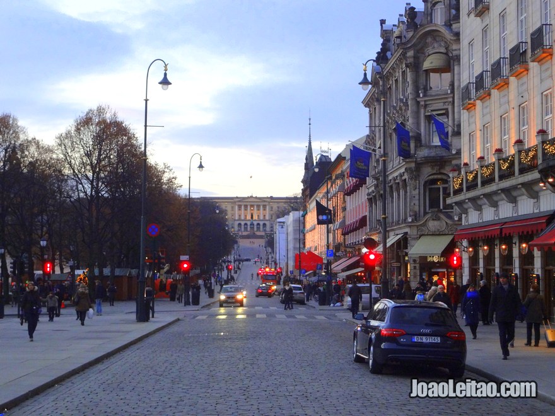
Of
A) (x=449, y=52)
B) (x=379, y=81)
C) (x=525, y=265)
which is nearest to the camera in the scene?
(x=525, y=265)

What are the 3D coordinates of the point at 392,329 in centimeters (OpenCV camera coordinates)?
(212, 223, 1596)

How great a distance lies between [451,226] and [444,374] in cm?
3483

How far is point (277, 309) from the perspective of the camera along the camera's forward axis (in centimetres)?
5203

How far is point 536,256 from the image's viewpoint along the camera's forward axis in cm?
3081

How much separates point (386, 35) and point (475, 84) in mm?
31736

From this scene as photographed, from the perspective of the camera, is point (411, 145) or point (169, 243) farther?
point (169, 243)

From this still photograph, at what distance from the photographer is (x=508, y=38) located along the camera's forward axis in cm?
3309

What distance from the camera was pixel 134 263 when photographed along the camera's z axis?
79.2 metres

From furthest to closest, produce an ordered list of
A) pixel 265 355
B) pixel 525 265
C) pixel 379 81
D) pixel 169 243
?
pixel 169 243
pixel 379 81
pixel 525 265
pixel 265 355

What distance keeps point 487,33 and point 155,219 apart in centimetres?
3627

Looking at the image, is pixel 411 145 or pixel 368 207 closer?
pixel 411 145

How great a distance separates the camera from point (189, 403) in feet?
40.7

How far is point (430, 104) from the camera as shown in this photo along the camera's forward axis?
172 feet

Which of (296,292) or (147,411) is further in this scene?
(296,292)

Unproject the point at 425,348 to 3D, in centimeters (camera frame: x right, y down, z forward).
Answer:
(268, 254, 1570)

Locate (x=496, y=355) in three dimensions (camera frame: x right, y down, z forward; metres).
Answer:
(4.94, 3.34, 19.59)

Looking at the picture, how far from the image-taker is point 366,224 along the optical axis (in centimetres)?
7100

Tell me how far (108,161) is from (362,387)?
47.5 metres

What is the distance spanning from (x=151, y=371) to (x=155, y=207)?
4984 centimetres

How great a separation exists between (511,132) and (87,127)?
34666mm

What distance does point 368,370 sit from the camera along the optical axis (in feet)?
56.4

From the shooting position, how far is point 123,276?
67.9 m
